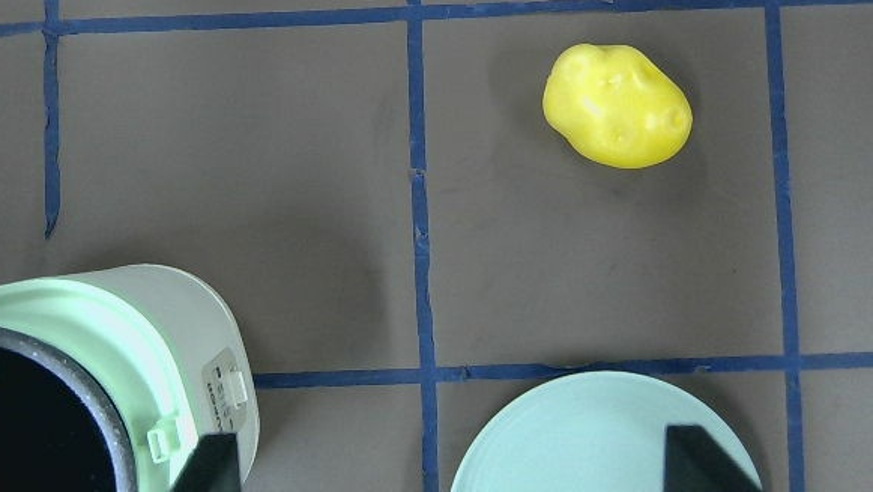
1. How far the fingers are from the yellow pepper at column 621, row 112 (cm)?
30.1 cm
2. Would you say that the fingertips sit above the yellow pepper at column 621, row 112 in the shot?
no
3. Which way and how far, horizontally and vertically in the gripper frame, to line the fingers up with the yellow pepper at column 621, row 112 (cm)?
12.2 cm to the right; 8.2 cm up
